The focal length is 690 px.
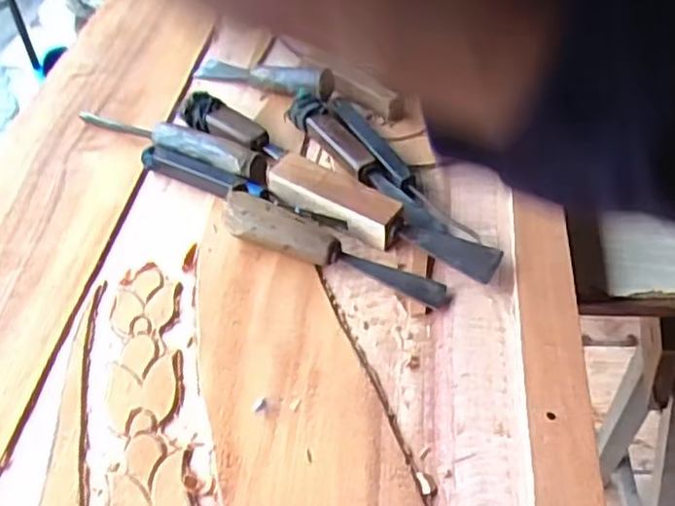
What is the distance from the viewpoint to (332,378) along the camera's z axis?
50.1 cm

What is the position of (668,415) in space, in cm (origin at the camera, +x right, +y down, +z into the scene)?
(34.4, 16.8, 71.7)

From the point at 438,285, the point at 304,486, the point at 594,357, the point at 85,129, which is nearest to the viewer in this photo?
the point at 304,486

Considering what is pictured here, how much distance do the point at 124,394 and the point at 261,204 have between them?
0.611ft

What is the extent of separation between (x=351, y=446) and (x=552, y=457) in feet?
0.432

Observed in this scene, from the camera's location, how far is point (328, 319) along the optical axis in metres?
0.540

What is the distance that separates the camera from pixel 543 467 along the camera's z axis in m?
0.443

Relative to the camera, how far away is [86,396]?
51.4 centimetres

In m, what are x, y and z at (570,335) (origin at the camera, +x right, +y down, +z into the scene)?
(0.170, 0.060, 0.505)

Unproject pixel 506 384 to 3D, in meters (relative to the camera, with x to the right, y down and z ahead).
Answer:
(0.121, 0.095, 0.496)

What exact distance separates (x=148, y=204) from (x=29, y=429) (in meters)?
0.238

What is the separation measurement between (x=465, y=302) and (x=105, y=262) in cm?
31.1

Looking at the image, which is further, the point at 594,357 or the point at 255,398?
the point at 594,357

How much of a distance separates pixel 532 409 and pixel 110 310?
34.0 centimetres

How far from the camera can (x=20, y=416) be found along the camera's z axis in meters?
0.502

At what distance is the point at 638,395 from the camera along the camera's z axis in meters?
0.913

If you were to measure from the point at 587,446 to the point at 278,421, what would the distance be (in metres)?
0.208

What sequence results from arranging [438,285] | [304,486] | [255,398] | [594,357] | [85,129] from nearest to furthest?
[304,486] → [255,398] → [438,285] → [85,129] → [594,357]

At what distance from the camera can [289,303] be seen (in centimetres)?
55.7

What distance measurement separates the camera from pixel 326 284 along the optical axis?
0.569 metres

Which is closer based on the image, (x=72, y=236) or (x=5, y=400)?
(x=5, y=400)

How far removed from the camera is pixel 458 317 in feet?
1.761

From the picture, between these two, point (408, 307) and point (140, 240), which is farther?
point (140, 240)
